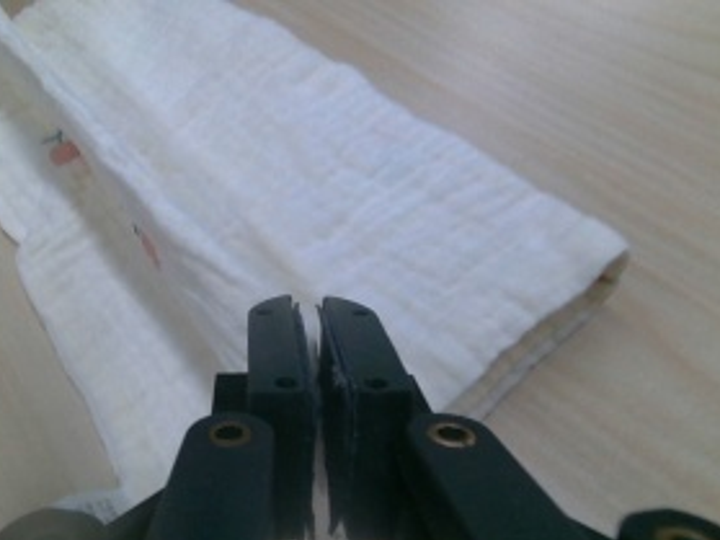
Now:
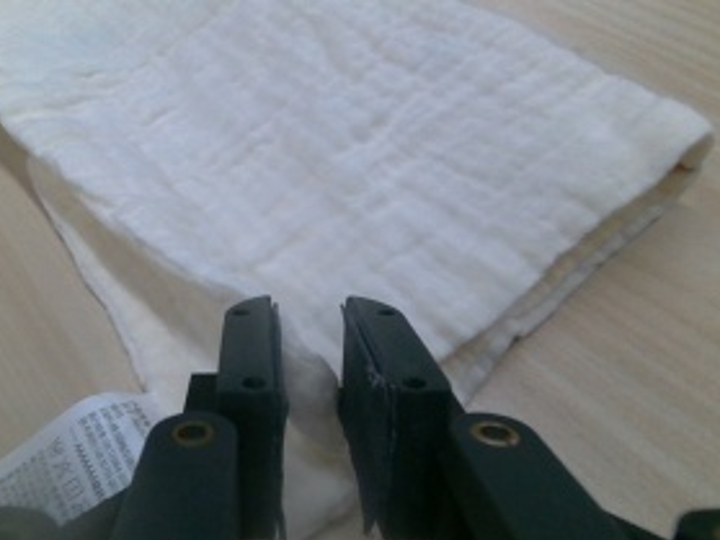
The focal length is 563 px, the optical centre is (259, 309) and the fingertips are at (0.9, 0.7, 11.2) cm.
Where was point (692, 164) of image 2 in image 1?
[613, 276]
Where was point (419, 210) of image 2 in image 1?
[375, 303]
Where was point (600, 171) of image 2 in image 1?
[536, 277]
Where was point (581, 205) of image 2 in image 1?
[521, 306]
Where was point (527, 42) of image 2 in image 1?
[472, 157]
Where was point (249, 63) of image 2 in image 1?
[223, 165]
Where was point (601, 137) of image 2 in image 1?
[537, 246]
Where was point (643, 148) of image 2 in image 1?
[572, 259]
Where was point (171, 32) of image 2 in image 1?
[154, 131]
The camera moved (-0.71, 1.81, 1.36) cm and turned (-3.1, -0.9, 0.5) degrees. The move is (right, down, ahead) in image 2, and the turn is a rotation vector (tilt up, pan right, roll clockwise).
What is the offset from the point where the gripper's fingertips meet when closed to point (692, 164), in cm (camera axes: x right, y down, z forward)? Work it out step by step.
In image 1: (613, 276)
Lens distortion: small
Corrected for the turn = (613, 276) rotated by (3.1, 0.9, -0.5) degrees = (627, 242)
Disparity in y = 242 − 164 = 78 px
Pixels from centre = 242 − 309 = -67 px
Depth = (focal length × move down − pixels from centre × move ahead) ÷ disparity = (563 × 1.81 − (-67) × 1.36) ÷ 78 = (1019.03 − (-91.12)) ÷ 78 = 1110.15 ÷ 78 = 14.2 cm
Right of the camera ≈ 11.1 cm
Down from the camera ≈ -3.7 cm
From the fingertips = (right, down, depth) − fingertips = (11.1, -3.7, 14.2) − (0.9, 0.7, 11.2) = (10.2, -4.4, 3.0) cm
Between the fingers? no
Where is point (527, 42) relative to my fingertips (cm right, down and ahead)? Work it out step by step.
In image 1: (472, 157)
Lens distortion: small
Corrected for the turn = (472, 157) rotated by (3.1, 0.9, -0.5) degrees = (484, 121)
Disparity in y = 121 − 42 = 79 px
Pixels from centre = 121 − 309 = -188 px
Depth = (focal length × move down − pixels from centre × move ahead) ÷ disparity = (563 × 1.81 − (-188) × 1.36) ÷ 79 = (1019.03 − (-255.68)) ÷ 79 = 1274.71 ÷ 79 = 16.1 cm
Right of the camera = (x − centre x) × depth ÷ focal length = (527 − 259) × 16.1 ÷ 563 = 7.7 cm
Down from the camera = (y − centre y) × depth ÷ focal length = (42 − 309) × 16.1 ÷ 563 = -7.6 cm
From the fingertips = (right, down, depth) − fingertips = (7.7, -7.6, 16.1) − (0.9, 0.7, 11.2) = (6.8, -8.3, 4.9) cm
Between the fingers? no
